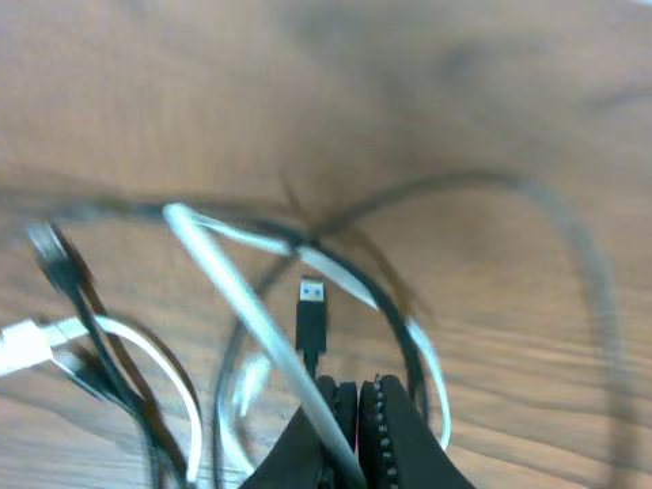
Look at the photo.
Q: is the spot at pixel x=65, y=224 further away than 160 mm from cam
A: Yep
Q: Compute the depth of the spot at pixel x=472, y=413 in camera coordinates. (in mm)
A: 239 mm
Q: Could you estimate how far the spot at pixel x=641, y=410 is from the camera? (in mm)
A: 248 mm
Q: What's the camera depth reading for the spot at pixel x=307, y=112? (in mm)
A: 264 mm
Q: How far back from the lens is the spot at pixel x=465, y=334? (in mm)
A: 247 mm
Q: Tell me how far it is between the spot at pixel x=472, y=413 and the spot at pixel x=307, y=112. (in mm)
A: 198 mm
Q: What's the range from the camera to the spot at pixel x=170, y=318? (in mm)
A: 235 mm
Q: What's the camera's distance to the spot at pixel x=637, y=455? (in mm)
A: 243 mm
